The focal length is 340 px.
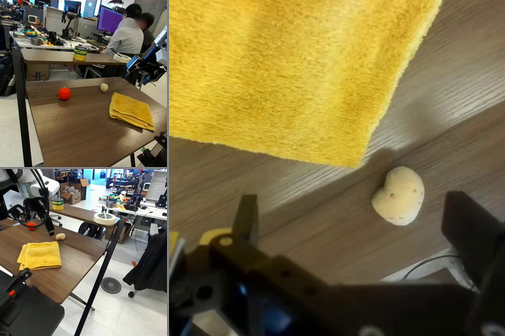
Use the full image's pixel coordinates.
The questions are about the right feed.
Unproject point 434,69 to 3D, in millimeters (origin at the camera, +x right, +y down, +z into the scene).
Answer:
(75, -77, 280)

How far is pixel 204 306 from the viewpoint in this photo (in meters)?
0.10

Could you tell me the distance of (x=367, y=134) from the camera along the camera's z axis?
0.29 m

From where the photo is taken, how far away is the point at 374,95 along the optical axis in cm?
27.1

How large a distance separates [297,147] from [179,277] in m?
0.19

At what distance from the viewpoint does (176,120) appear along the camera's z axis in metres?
0.24

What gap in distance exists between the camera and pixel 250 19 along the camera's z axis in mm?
217

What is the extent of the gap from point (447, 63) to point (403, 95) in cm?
4.1

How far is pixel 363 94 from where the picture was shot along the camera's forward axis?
10.61 inches

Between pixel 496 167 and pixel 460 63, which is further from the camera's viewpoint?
pixel 496 167

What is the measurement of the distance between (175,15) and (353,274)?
31.4 cm

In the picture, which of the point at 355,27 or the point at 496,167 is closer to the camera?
the point at 355,27

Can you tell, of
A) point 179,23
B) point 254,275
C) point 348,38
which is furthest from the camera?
point 348,38

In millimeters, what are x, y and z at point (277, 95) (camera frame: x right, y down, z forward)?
(-44, -54, 250)

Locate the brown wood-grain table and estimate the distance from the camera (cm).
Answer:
(192, 187), 27.6 cm

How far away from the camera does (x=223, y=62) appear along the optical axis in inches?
8.90

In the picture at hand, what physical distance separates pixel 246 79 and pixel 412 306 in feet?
0.64

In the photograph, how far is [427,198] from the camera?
1.177 ft
